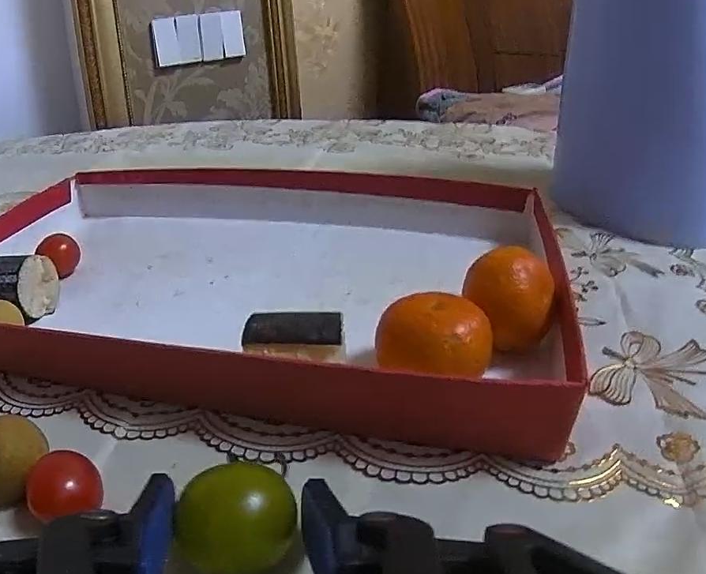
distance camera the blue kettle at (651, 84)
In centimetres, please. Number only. 33.9
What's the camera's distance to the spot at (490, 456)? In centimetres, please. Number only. 19.5
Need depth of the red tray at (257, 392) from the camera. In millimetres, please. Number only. 198
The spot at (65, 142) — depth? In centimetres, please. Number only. 66.0
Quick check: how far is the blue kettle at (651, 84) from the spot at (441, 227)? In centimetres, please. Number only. 17.9
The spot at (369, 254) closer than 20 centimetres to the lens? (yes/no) No.
